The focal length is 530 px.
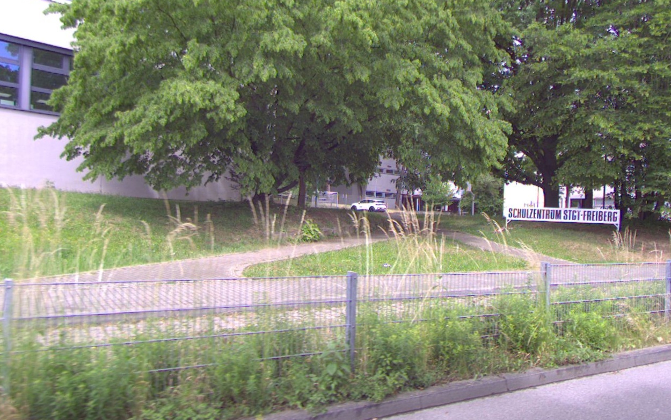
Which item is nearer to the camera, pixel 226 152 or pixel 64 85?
pixel 226 152

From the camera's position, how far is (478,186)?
202 ft

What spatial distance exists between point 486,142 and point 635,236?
28.3 ft

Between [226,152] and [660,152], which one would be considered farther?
[660,152]

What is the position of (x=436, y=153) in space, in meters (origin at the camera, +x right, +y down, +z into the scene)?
(3.22, -1.74, 17.19)

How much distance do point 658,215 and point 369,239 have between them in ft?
47.2

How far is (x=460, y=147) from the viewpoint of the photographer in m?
17.8

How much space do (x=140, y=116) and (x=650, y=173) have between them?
62.2 ft

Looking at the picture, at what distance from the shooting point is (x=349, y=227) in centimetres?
1861

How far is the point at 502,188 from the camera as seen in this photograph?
6849cm

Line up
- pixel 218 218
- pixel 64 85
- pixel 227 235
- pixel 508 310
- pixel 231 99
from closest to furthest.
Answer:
1. pixel 508 310
2. pixel 231 99
3. pixel 227 235
4. pixel 218 218
5. pixel 64 85

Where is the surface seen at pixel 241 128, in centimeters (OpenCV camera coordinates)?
(-268, -220, 1493)

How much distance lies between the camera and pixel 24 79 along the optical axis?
20746 millimetres

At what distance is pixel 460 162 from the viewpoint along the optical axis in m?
16.2

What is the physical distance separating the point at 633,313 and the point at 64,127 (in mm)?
18201

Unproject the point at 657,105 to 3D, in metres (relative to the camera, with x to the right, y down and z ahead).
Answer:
(10.83, -3.36, 18.26)

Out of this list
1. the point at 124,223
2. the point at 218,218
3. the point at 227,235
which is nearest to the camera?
the point at 124,223

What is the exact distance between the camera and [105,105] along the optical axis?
13734 millimetres

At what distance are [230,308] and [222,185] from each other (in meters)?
20.1

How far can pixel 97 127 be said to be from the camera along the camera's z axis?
13538 millimetres

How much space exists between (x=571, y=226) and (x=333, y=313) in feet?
52.4

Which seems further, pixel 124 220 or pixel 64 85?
pixel 64 85

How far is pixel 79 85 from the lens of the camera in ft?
48.7
